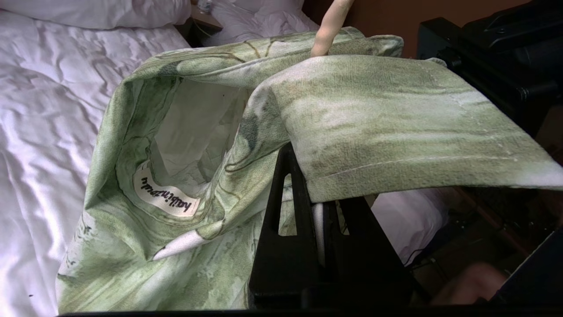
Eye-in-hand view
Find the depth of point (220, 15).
1.706 m
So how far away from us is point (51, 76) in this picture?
0.565 m
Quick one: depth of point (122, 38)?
0.801 m
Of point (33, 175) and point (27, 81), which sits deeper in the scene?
point (27, 81)
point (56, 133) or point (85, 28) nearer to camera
point (56, 133)
